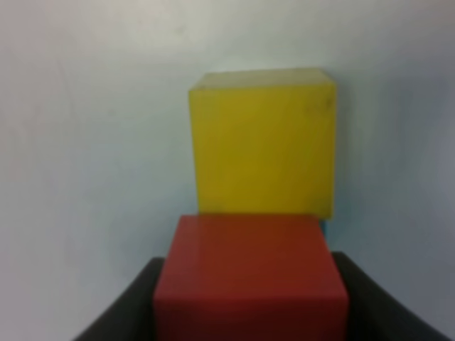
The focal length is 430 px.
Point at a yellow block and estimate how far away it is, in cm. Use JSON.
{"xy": [263, 124], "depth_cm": 12.2}
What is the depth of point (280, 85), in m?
0.12
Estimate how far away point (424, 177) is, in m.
0.16
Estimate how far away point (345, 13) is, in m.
0.15
